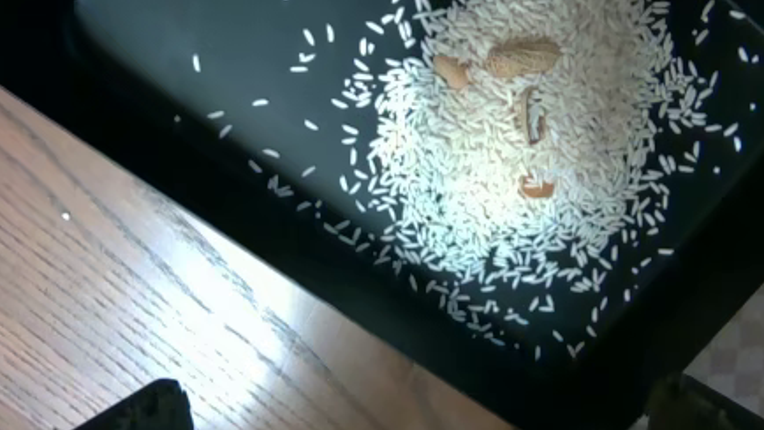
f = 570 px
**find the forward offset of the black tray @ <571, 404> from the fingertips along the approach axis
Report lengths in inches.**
Roughly 4.3 inches.

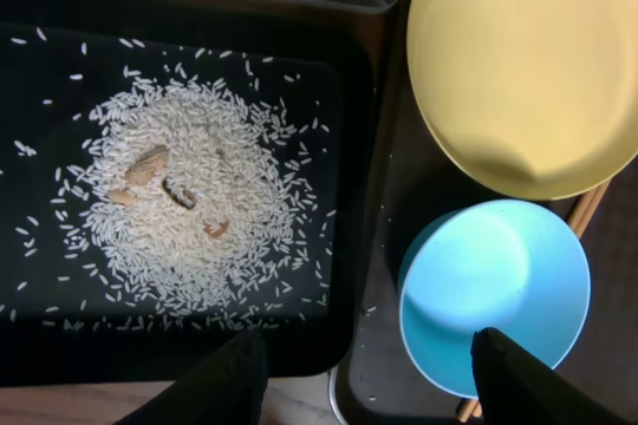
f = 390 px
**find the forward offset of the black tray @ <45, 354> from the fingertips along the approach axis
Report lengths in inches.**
Roughly 3.2 inches.

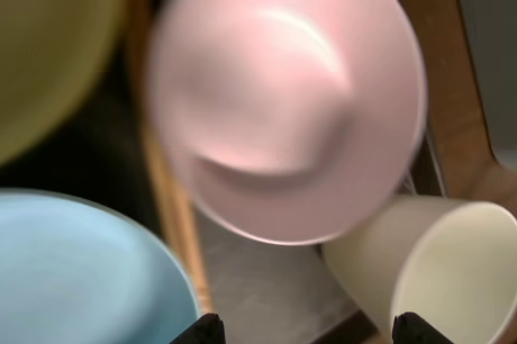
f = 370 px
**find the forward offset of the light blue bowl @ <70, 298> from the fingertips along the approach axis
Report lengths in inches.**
Roughly 2.3 inches.

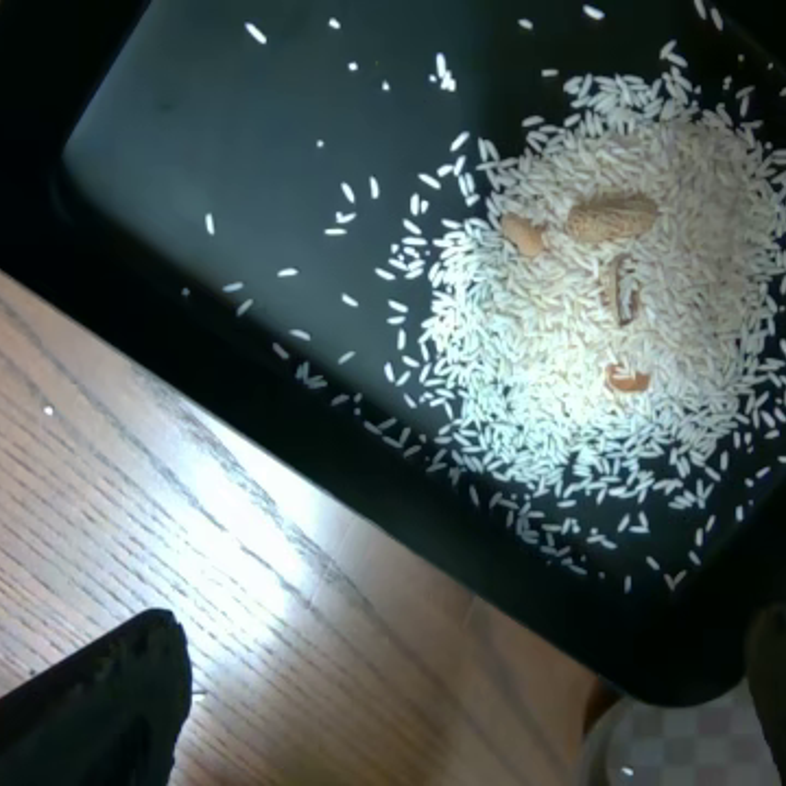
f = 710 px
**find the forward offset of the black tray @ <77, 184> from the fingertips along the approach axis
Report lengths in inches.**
Roughly 5.9 inches.

